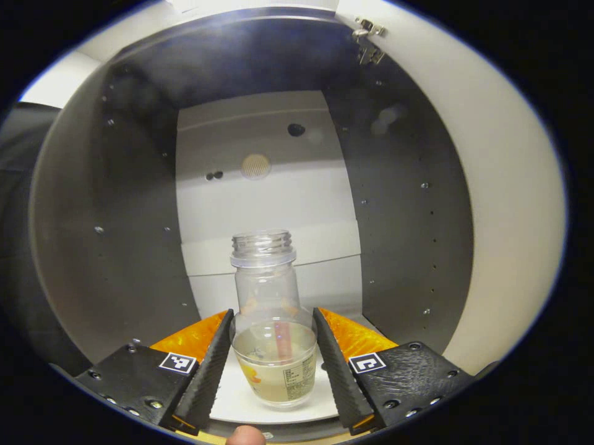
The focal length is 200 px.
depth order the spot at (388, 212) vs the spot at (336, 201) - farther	The spot at (336, 201).
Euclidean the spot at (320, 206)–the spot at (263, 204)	10.5 centimeters.
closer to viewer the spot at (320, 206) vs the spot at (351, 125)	The spot at (351, 125).
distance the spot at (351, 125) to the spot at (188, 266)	42.2 centimeters.
